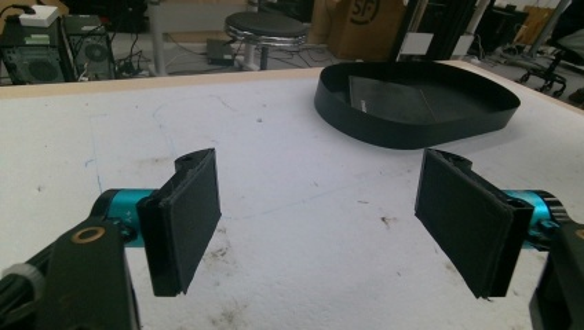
What is the distance between the camera and the spot at pixel (322, 28) (mm)? A rough figure will do.
Answer: 2668 mm
Which one is more in the foreground, the spot at pixel (33, 231) or the spot at pixel (544, 136)?
Answer: the spot at pixel (33, 231)
The spot at pixel (178, 151) — depth (mm)? A rough figure will do.
Answer: 244 mm
Tell me the depth offset from the spot at pixel (194, 237) to the spot at pixel (245, 58). (Unit: mm) A rough figure will do.
Answer: 1901 mm
